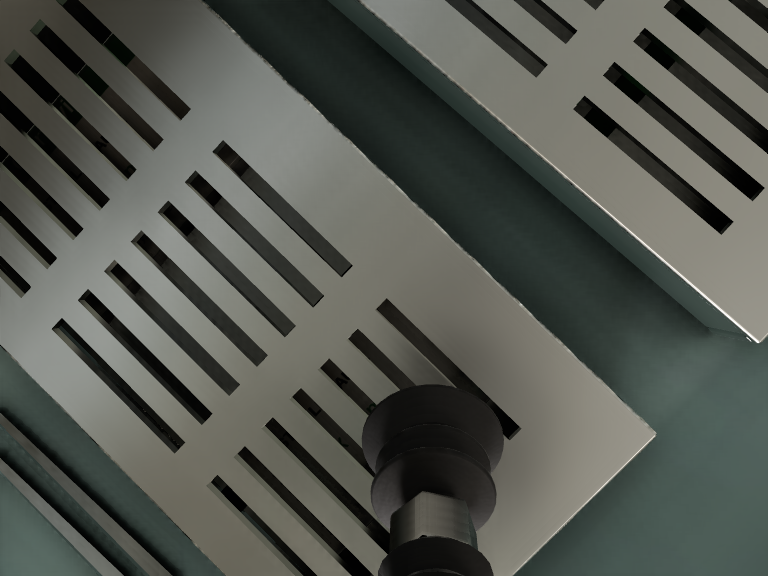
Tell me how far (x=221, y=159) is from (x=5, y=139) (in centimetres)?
5.5

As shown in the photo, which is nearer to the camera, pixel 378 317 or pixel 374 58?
pixel 378 317

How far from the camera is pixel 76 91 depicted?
0.558ft

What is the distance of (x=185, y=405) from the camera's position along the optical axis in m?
0.170

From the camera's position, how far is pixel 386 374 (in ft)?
0.581

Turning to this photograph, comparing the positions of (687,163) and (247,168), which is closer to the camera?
(687,163)

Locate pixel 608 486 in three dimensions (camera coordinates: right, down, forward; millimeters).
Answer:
(60, 53, 186)

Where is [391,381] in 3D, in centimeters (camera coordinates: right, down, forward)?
(0.2, 2.3, 16.6)

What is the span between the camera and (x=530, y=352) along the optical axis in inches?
6.30

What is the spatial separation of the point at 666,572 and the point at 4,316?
185 mm

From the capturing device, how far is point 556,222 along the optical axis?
0.186 m

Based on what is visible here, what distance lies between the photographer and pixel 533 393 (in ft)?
0.526

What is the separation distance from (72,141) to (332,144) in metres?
0.065

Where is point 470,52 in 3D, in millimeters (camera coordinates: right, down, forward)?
(20, -55, 160)

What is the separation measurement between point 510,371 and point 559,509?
0.034m

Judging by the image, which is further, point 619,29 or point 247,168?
point 247,168

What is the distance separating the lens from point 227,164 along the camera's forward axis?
18.1 cm

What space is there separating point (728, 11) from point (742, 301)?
2.56 inches

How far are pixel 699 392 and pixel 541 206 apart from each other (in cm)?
6.5

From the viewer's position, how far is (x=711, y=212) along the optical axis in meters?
0.180

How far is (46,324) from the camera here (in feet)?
0.565
